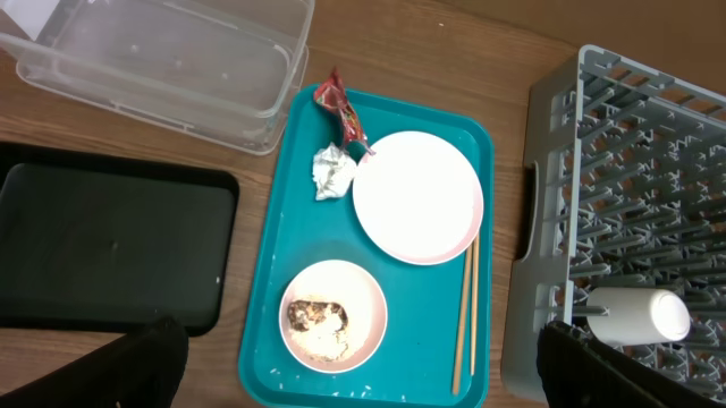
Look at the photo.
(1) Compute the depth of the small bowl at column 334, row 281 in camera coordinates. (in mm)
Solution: 447 millimetres.
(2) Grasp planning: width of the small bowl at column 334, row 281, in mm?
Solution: 125 millimetres, roughly.
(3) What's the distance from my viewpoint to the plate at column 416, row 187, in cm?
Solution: Its depth is about 52 centimetres.
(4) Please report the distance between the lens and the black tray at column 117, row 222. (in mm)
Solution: Roughly 423 millimetres.
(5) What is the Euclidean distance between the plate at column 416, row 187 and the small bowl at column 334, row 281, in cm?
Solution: That's roughly 18 centimetres.
